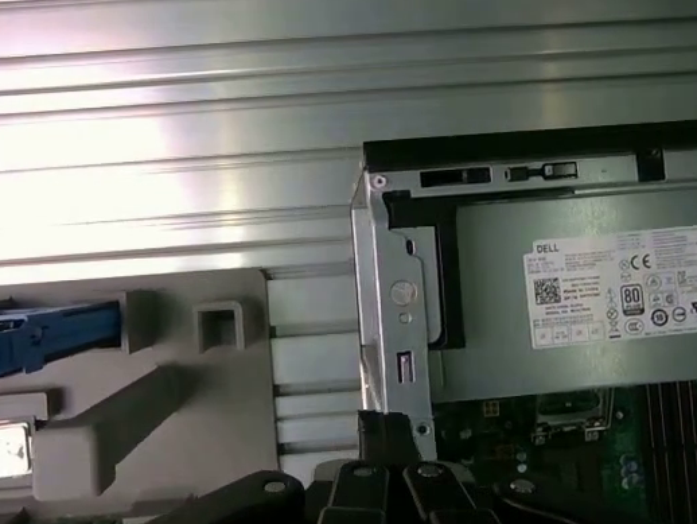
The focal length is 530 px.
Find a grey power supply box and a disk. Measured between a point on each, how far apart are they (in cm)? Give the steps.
Grey power supply box: pixel (591, 292), depth ≈ 21.0 cm
Disk: pixel (14, 340), depth ≈ 21.4 cm
Difference in the image plane ≈ 23.3 cm
Depth difference = 21.4 − 21.0 = 0.4 cm
Straight-line distance = √(difference in the image plane² + depth difference²) = √(23.3² + 0.4²) = 23.3 cm
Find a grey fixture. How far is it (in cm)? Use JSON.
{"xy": [121, 430], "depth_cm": 24.9}
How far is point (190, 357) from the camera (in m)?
0.355
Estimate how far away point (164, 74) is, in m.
0.368
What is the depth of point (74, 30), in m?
0.368
